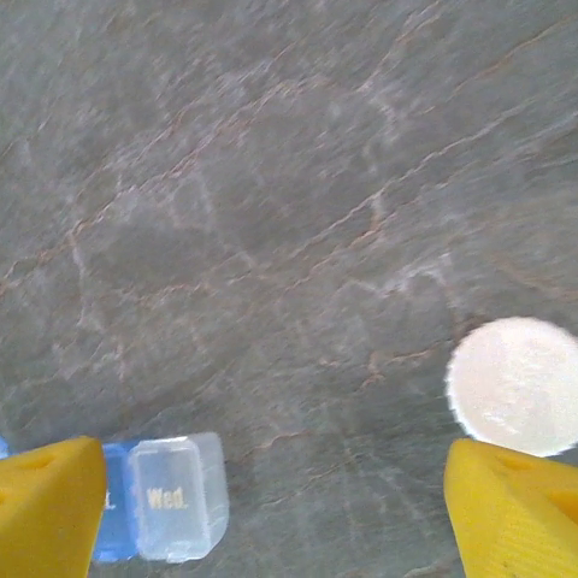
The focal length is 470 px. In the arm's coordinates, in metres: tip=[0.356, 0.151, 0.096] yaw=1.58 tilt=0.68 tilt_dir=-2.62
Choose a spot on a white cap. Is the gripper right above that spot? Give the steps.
White cap: at (525, 385)
Where the gripper would land: (358, 410)
Offset right in the picture ≈ 0.052 m
Offset up in the picture ≈ 0.011 m
Picture right, in the arm's axes = (cos(yaw), sin(yaw)) = (cos(1.58), sin(1.58)) = (-0.009, 1.000)
Picture up, in the arm's axes = (-sin(yaw), cos(yaw)) = (-1.000, -0.009)
Move = offset right · picture right + offset up · picture up = 0.052 · (-0.009, 1.000) + 0.011 · (-1.000, -0.009) = (-0.011, 0.052) m
Goal = tip + move = (0.356, 0.151) + (-0.011, 0.052) = (0.345, 0.203) m
Length of the move = √((-0.011)² + 0.052²) = 0.053 m
Lined up (within 0.02 m)? 0.053 ≥ 0.02, so no
